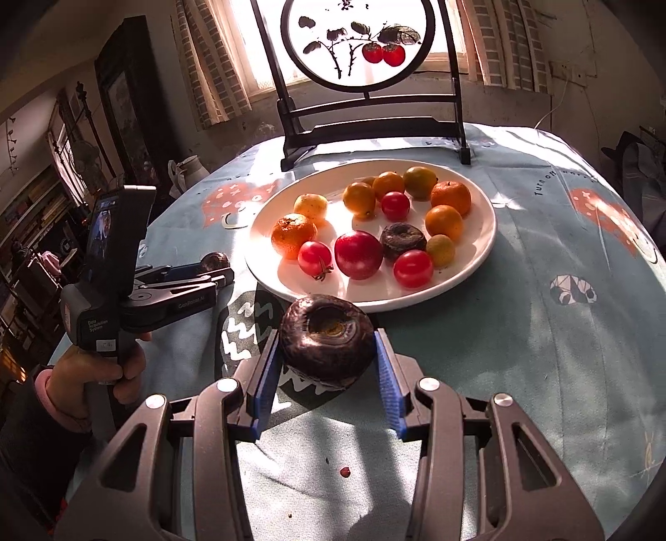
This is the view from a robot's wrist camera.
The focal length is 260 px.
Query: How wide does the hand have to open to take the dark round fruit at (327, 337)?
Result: The real width of the dark round fruit at (327, 337) is roughly 4.6 cm.
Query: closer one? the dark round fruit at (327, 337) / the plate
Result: The nearer to the camera, of the dark round fruit at (327, 337) and the plate, is the dark round fruit.
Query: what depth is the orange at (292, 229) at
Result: The camera sees the orange at (292, 229) at a depth of 23.1 cm.
